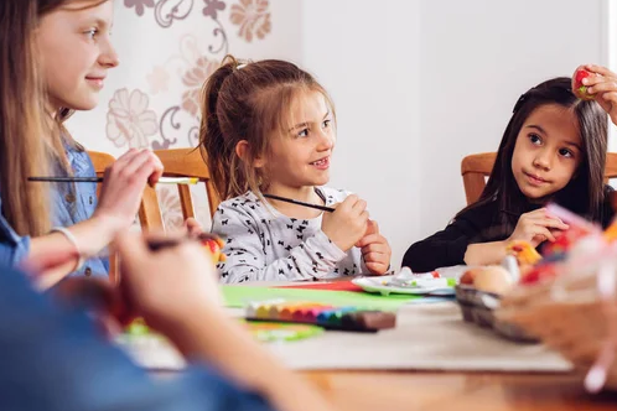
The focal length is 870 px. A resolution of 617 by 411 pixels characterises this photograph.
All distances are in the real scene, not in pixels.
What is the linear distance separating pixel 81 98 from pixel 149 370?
0.82 metres

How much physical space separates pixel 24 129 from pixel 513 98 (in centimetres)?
202

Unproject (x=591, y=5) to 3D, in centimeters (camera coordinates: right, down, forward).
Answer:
(86, -61, 267)

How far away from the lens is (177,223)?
2652mm

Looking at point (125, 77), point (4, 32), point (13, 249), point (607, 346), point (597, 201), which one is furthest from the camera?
point (125, 77)

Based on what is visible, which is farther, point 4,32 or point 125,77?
point 125,77

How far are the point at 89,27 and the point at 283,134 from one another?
691mm

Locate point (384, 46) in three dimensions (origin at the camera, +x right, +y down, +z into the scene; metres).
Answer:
(0.27, -0.57, 3.11)

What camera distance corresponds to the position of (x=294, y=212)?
1.96 meters

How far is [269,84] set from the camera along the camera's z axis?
1.96 m

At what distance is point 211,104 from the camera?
211 cm

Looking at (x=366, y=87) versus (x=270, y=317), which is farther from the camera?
(x=366, y=87)

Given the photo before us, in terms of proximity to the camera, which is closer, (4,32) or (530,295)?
(530,295)

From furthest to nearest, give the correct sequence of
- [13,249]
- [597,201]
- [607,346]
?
[597,201] > [13,249] > [607,346]

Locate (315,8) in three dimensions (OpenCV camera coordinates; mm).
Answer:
(23, -670, 2960)

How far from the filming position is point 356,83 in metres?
3.04

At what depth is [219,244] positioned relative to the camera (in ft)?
4.00

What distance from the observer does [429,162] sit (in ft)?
10.2

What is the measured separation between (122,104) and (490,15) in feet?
4.21

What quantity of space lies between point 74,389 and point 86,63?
3.64 ft

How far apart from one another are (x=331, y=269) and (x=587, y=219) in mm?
543

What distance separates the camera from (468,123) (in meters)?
3.01

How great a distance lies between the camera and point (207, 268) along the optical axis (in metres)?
0.39
